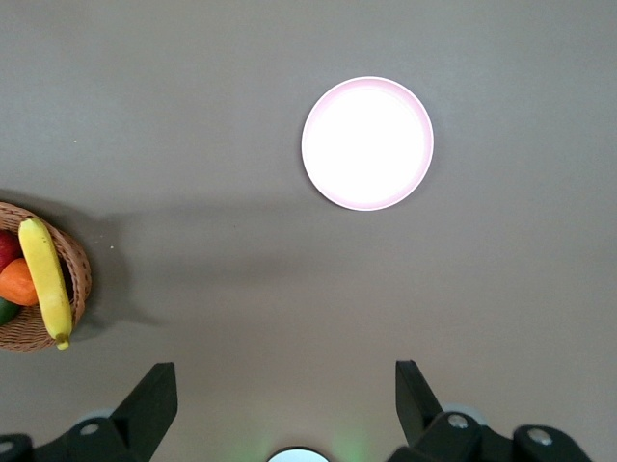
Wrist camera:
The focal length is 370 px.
Input: How wide is the pink plate at (366, 143) from the gripper's point of view, in mm?
Output: about 198 mm
Input: What's the z-distance of the pink plate at (366, 143) from the camera, in mm?
Output: about 572 mm
